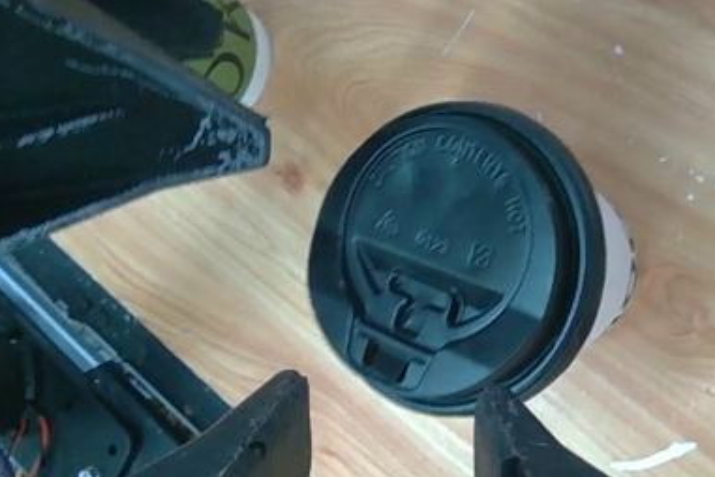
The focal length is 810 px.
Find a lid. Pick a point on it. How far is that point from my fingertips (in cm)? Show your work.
Where the fingertips would meet: pixel (389, 392), depth ≈ 14.9 cm
Lid: pixel (455, 256), depth ≈ 22.0 cm
Ahead = object depth − fingertip depth = 22.0 − 14.9 = 7.1 cm
Right of the fingertips ≈ 1.5 cm
Down from the fingertips ≈ -2.8 cm
Total distance = √(ahead² + right² + down²) = √(7.1² + 1.5² + (-2.8)²) = 7.8 cm
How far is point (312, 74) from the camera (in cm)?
38.4
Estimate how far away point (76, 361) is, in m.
0.456
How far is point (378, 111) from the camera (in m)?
0.368
